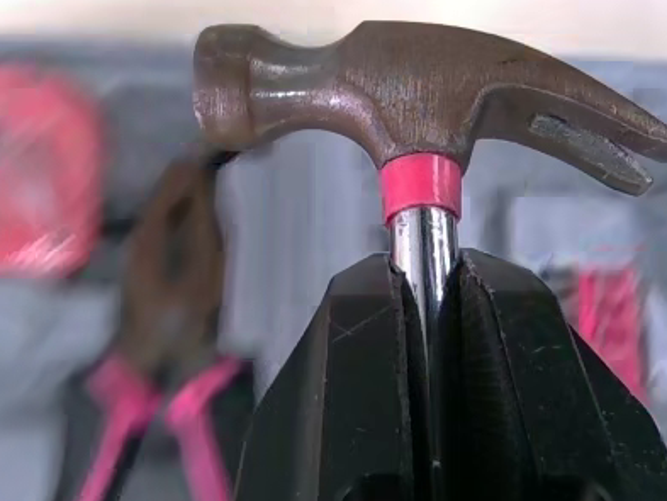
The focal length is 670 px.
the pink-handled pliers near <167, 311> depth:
17.8 cm
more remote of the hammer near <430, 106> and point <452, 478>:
the hammer near <430, 106>
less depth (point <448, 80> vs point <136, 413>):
point <448, 80>
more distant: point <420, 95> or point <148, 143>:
point <148, 143>
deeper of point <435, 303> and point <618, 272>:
point <618, 272>
